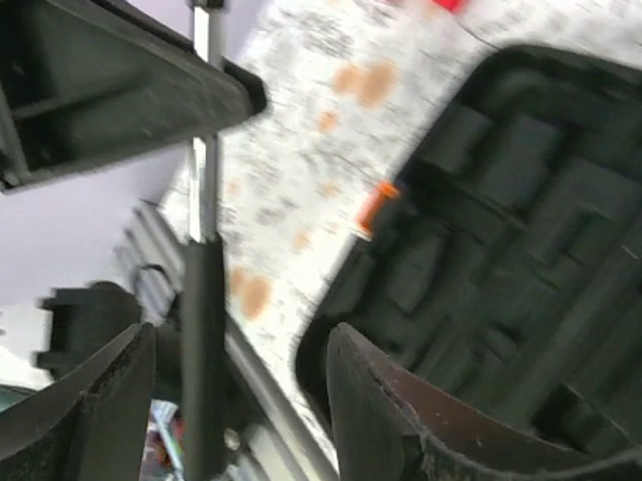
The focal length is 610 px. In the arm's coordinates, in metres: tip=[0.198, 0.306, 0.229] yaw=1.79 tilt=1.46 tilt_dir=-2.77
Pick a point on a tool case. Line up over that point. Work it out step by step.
Tool case: at (543, 263)
Going straight down, the gripper lands at: (620, 445)
Error right in the picture ≈ -0.010 m
Error up in the picture ≈ 0.089 m
Picture right, in the arm's axes = (cos(yaw), sin(yaw)) = (cos(1.79), sin(1.79)) = (-0.217, 0.976)
Picture up, in the arm's axes = (-sin(yaw), cos(yaw)) = (-0.976, -0.217)
Move = error right × picture right + error up × picture up = -0.010 × (-0.217, 0.976) + 0.089 × (-0.976, -0.217) = (-0.085, -0.029) m
New position = tip + move = (0.198, 0.306) + (-0.085, -0.029) = (0.113, 0.277) m
Length of the move = √((-0.085)² + (-0.029)²) = 0.090 m
Lined up before the move (within 0.02 m)? 0.090 ≥ 0.02, so no
